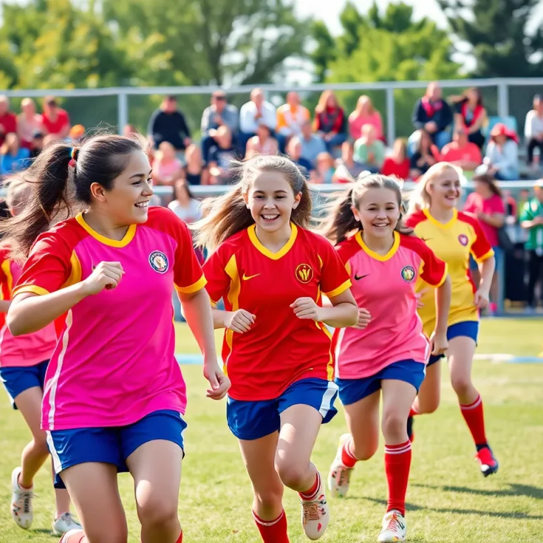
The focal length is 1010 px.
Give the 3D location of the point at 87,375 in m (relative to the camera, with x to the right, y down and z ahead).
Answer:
(-0.74, 0.42, 4.04)

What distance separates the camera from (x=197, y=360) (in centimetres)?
1218

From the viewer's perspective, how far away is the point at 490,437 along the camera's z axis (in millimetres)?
8008

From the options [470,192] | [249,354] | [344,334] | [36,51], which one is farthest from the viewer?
[36,51]

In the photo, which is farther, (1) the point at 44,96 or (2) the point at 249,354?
(1) the point at 44,96

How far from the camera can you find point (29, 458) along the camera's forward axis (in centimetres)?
578

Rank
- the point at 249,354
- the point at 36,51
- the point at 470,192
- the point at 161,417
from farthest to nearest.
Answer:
the point at 36,51 → the point at 470,192 → the point at 249,354 → the point at 161,417

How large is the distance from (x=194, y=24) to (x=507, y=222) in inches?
1975

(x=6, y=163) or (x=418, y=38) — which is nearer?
(x=6, y=163)

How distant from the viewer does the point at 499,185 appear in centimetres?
1662

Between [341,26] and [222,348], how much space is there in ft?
208

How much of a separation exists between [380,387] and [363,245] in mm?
870

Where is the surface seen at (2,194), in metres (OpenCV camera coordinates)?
(-2.33, -0.66, 8.77)

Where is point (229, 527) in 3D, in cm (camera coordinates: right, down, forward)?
(-23, 143, 564)

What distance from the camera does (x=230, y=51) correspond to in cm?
6412

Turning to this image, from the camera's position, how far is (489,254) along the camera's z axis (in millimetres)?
7512

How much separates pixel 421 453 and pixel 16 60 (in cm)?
4210

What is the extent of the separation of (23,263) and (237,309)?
108 cm

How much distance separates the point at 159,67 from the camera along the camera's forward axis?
57656 millimetres

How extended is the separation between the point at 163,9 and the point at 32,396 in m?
62.9

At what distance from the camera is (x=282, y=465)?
15.4 ft

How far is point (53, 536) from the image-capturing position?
18.3 feet
